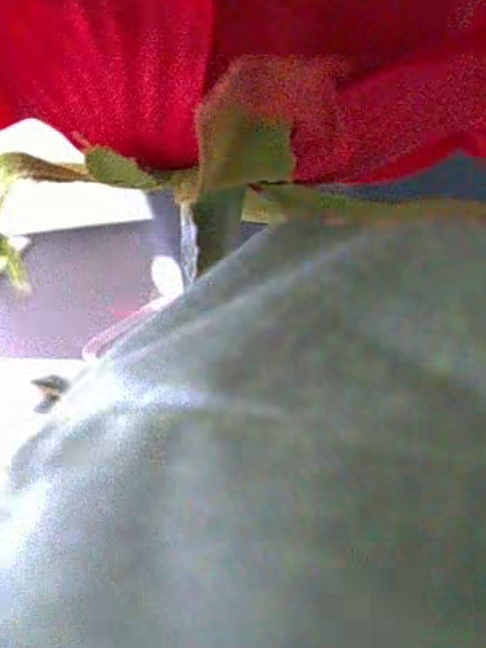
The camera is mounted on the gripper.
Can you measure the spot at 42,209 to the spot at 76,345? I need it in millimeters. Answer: Approximately 1065 millimeters.
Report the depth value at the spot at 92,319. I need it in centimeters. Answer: Approximately 216.4 centimeters.
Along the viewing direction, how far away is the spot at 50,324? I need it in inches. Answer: Approximately 88.8 inches.
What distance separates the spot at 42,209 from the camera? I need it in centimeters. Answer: Approximately 286.6 centimeters.
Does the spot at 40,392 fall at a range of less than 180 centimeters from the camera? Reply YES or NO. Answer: YES.
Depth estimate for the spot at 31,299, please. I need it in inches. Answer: Approximately 98.3 inches.
